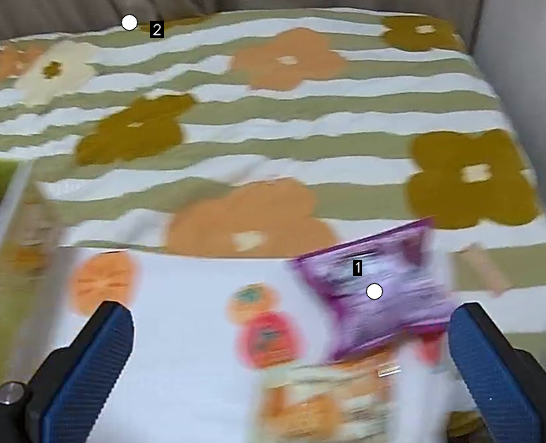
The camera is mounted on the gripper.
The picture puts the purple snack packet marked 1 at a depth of 316 millimeters.
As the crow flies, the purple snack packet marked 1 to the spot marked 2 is 1302 millimeters.
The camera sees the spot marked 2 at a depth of 1220 millimeters.
